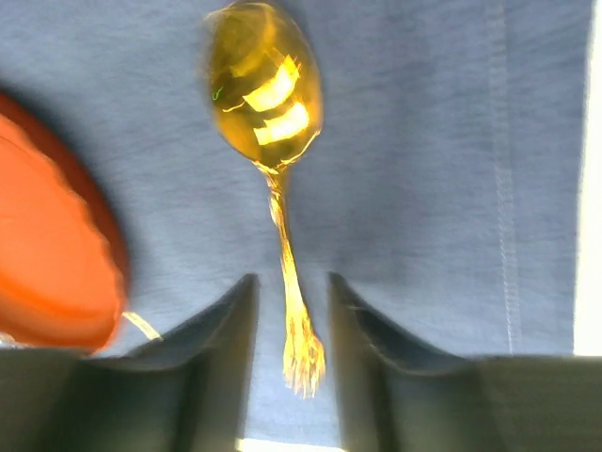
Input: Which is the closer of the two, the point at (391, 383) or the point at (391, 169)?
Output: the point at (391, 383)
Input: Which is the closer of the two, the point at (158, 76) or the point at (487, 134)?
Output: the point at (487, 134)
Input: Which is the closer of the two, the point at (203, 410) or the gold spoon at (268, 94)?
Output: the point at (203, 410)
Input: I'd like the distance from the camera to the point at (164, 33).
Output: 0.118 m
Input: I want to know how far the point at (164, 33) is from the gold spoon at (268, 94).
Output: 0.043 m
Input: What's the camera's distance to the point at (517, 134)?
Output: 0.103 m
